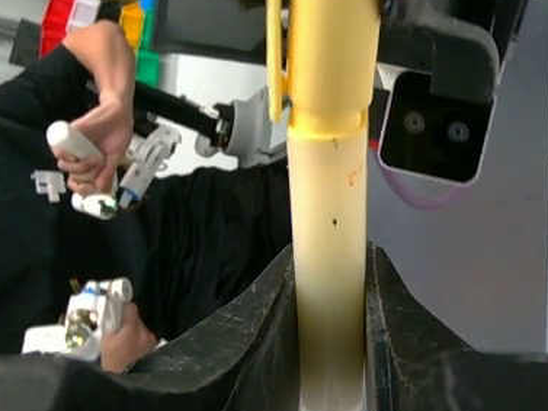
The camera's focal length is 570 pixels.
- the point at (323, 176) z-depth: 106 mm
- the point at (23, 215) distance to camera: 1000 mm
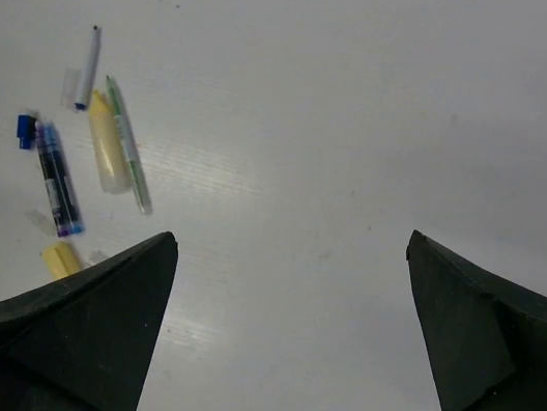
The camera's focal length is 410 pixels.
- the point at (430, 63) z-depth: 373 mm
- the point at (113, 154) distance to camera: 411 mm
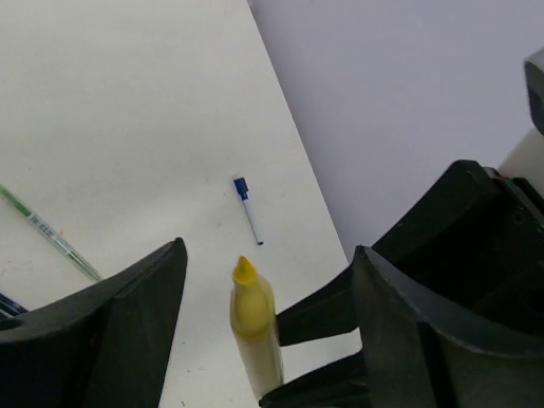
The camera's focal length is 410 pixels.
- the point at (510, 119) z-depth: 651 mm
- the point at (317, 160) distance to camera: 849 mm
